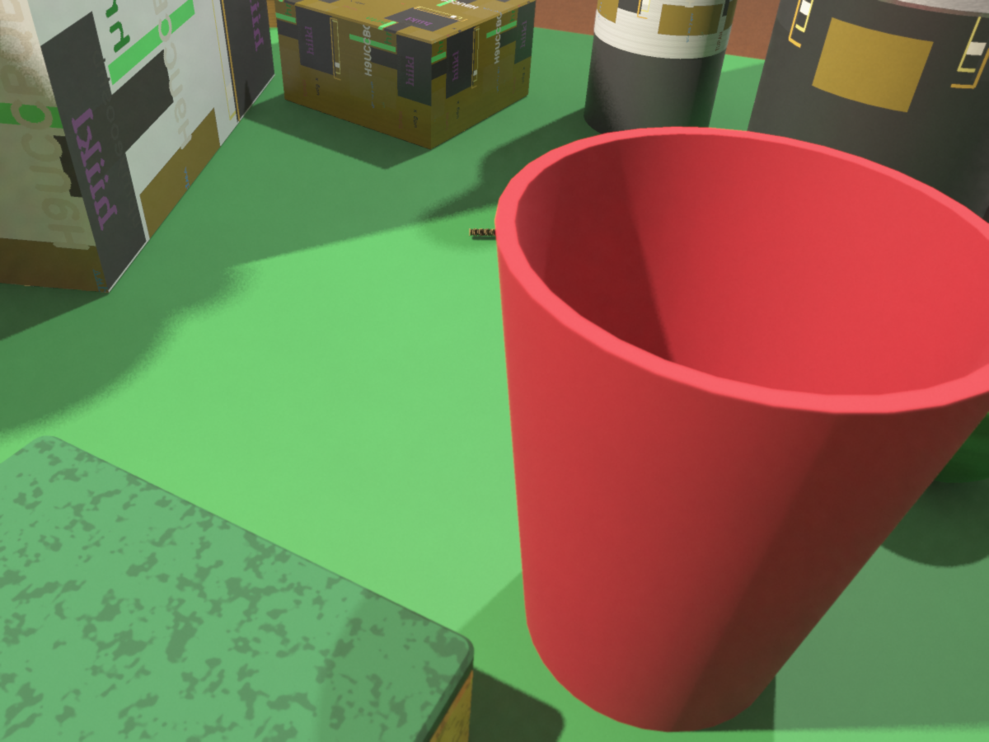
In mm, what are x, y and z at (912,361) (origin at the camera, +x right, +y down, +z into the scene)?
(73, -2, 148)

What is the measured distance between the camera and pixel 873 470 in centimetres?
10.8

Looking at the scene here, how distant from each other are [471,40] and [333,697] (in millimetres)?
298

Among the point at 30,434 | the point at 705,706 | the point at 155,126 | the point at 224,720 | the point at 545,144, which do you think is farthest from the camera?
the point at 545,144

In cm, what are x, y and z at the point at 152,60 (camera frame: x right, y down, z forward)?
(-11.7, -10.6, 29.0)

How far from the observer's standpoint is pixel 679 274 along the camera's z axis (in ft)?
0.570

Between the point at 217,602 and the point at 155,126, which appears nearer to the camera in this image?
the point at 217,602

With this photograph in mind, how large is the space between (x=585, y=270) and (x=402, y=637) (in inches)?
2.99

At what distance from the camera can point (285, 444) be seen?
225 mm

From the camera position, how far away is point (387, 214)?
1.062ft

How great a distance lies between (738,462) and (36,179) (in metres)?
0.228

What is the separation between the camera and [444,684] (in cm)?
13.9

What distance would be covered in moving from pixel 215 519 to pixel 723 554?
96 mm

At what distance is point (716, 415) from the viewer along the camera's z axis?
10.2cm

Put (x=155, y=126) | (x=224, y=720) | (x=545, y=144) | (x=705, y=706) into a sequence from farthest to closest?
(x=545, y=144), (x=155, y=126), (x=705, y=706), (x=224, y=720)

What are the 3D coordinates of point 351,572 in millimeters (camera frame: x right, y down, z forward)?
(-33, 46, 195)

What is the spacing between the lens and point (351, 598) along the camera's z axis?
0.151m

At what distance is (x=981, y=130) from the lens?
0.719ft

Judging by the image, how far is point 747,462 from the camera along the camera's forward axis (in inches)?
4.20

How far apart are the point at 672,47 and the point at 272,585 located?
0.960 feet

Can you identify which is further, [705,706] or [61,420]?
[61,420]

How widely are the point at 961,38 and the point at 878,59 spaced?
0.018 meters

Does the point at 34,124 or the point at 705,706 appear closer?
the point at 705,706
